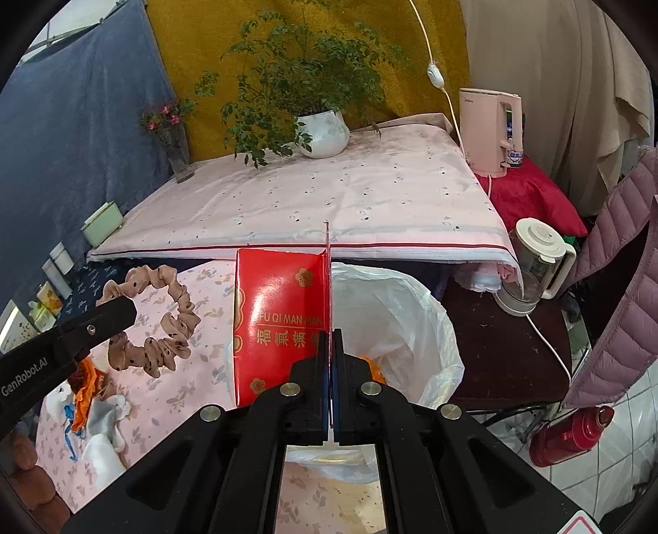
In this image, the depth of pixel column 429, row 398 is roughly 8 inches.
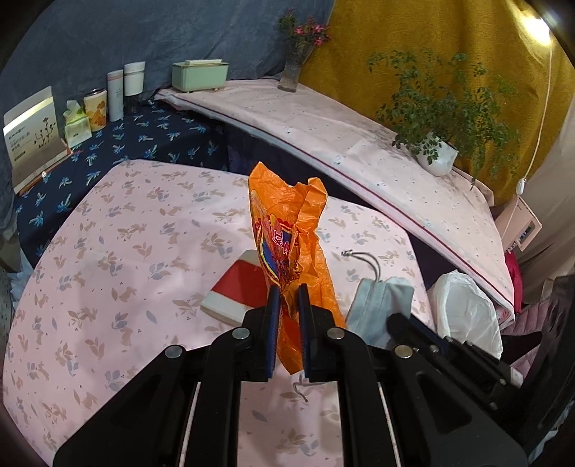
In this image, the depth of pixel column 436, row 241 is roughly 17 inches.
